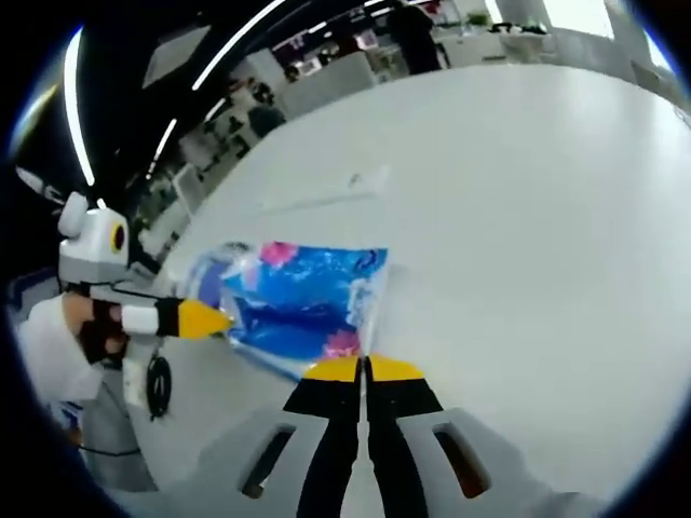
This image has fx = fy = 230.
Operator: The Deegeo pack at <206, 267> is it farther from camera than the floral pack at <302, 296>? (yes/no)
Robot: yes
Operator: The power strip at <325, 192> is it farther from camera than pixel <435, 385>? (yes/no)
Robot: yes
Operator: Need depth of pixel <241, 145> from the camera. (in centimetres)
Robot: 375.2
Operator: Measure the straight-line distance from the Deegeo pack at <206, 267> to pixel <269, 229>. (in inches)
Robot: 5.0
